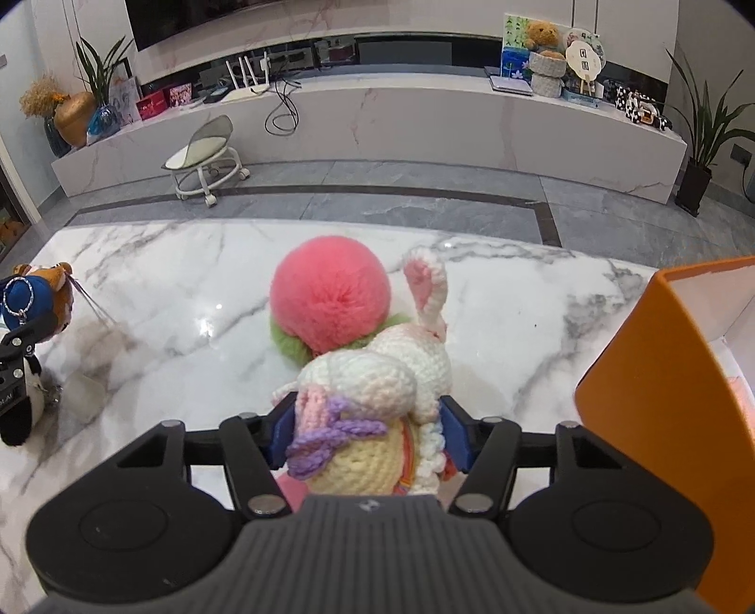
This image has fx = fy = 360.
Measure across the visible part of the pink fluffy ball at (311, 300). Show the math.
Real size ≈ 8.3 cm
Opposite edges: (270, 314), (387, 275)
Size in pixels = √((387 - 270)² + (314 - 275)²) = 123 px
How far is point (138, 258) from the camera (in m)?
0.366
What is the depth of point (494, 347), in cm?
24.8
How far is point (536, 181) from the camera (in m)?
1.140
